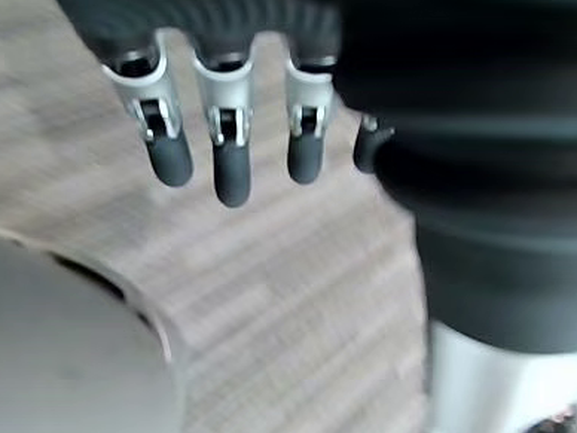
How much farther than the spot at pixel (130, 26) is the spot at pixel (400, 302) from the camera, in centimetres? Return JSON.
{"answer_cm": 78.7}

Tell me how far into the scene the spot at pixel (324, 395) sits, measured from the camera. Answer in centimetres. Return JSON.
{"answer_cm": 75.5}

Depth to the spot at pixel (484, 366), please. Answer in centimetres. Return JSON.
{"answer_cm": 10.0}

